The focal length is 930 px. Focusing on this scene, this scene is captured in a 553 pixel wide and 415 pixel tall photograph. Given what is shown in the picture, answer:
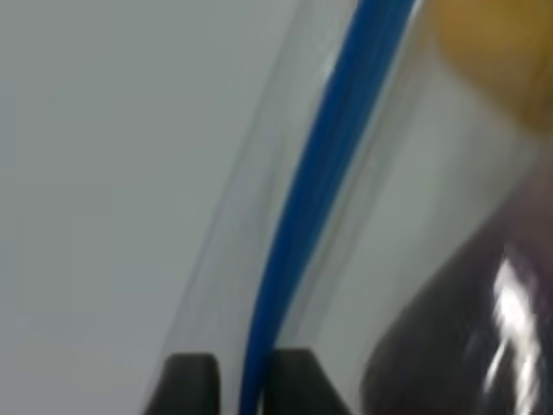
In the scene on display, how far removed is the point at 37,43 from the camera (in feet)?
1.421

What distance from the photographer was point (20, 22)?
1.423 ft

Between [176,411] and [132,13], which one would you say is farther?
[132,13]

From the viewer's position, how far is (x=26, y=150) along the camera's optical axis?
41.9 centimetres

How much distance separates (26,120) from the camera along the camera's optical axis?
1.388 feet

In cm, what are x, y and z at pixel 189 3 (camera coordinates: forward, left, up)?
(45.3, 4.3, 10.0)

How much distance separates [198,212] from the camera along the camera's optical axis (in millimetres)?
428

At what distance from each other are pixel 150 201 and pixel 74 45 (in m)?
0.084

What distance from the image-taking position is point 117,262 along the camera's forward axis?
0.415m

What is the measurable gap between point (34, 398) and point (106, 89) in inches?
5.74

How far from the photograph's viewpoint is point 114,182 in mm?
424

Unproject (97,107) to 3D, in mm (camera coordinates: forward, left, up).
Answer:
(431, 84, 47)

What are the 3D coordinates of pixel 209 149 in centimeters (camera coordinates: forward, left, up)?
(43.6, 3.2, 2.7)

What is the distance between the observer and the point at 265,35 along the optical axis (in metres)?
0.456

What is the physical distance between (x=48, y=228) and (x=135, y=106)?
7.1 centimetres

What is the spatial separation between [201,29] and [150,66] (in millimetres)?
32

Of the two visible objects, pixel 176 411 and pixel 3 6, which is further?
pixel 3 6

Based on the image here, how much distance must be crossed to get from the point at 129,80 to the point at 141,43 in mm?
20

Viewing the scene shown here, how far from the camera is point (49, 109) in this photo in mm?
426

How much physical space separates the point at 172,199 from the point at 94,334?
0.233ft
